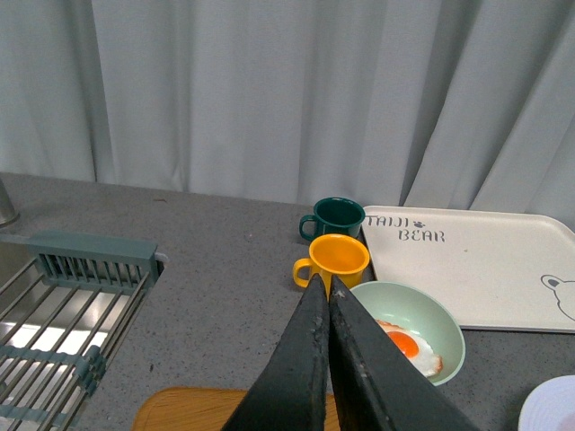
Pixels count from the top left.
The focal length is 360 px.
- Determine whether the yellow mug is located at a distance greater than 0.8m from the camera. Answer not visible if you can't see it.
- no
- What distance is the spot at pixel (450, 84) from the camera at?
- 0.533m
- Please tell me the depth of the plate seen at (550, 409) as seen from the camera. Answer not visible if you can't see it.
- 0.339m
